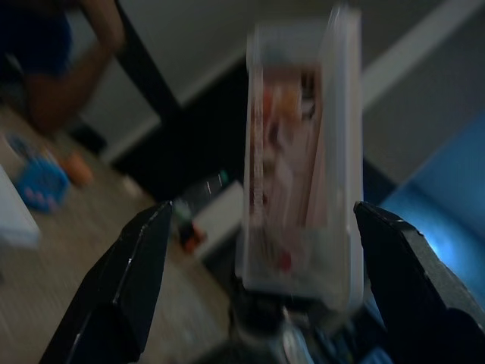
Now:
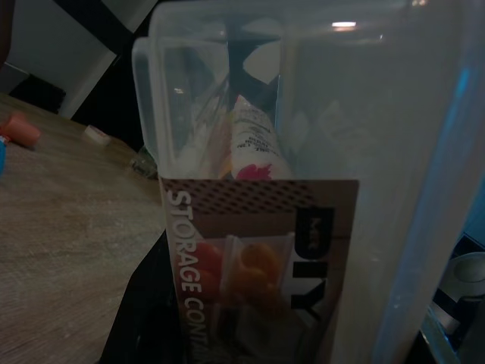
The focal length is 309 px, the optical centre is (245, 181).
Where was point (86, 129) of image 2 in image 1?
[124, 178]
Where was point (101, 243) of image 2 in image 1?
hidden
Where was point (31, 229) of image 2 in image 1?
[70, 263]
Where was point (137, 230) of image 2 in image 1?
hidden
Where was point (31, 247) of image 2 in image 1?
[68, 280]
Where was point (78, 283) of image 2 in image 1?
hidden
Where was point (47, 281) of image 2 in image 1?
hidden
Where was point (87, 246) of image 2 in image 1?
hidden
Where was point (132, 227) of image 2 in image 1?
hidden
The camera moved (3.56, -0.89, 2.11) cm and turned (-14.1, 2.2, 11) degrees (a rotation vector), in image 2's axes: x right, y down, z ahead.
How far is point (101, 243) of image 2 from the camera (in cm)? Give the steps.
Match in image 1: hidden, so can't triangulate
Depth ≈ 41.0 cm
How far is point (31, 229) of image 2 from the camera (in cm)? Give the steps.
Match in image 1: (70, 263)
Lens distortion: small
Corrected for the turn = (70, 263) rotated by (14.1, -2.2, -11) degrees = (74, 218)
Parallax in x = 74 - 31 = 43 px
Pixels from centre = 74 - 245 = -171 px
Depth = (focal length × move right - pixels from centre × move ahead) / parallax = (309 × 3.56 - (-171) × 2.11) / 43 = (1100.04 - (-360.81)) / 43 = 1460.85 / 43 = 34.0 cm
